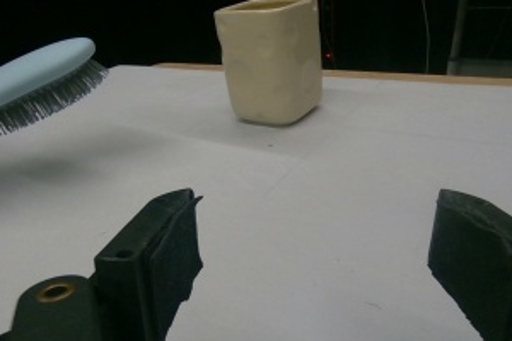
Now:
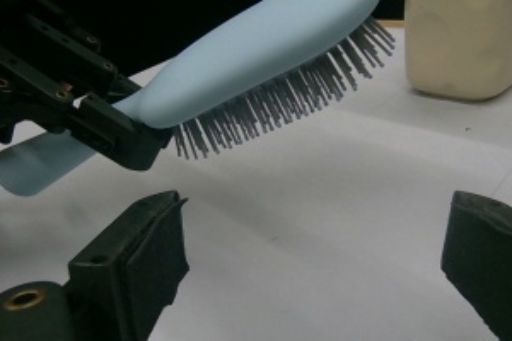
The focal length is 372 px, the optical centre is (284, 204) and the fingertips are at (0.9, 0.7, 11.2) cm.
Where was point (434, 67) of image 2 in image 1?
[247, 100]
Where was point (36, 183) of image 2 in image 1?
out of view
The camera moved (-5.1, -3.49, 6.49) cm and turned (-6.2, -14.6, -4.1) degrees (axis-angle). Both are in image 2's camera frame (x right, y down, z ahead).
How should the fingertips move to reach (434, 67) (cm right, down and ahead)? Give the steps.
In image 1: (247, 100)
Lens distortion: small
With the camera's turn undone = (247, 100) rotated by (6.2, 14.6, 4.1) degrees = (352, 55)
Parallax in x = 352 − 434 = -82 px
Pixels from centre = 352 − 284 = 68 px
Depth = (focal length × move right − pixels from centre × move ahead) ÷ parallax = (372 × (-5.1) − 68 × 6.49) ÷ (-82) = (-1897.2 − 441.32) ÷ (-82) = -2338.52 ÷ (-82) = 28.5 cm
Right of the camera ≈ 11.6 cm
Down from the camera ≈ -10.6 cm
Offset = (right, down, depth) − fingertips = (11.6, -10.6, 28.5) − (0.9, 0.7, 11.2) = (10.7, -11.3, 17.3) cm
Between the fingers? no
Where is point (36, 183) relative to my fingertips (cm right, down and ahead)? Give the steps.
In image 1: out of view, so can't triangulate
Estimated depth ≈ 20.3 cm
Right of the camera = (x − centre x) × depth ÷ focal length = (36 − 284) × 20.3 ÷ 372 = -13.5 cm
Down from the camera = (y − centre y) × depth ÷ focal length = (183 − 204) × 20.3 ÷ 372 = -1.1 cm
Offset = (right, down, depth) − fingertips = (-13.5, -1.1, 20.3) − (0.9, 0.7, 11.2) = (-14.4, -1.8, 9.1) cm
Between the fingers? no
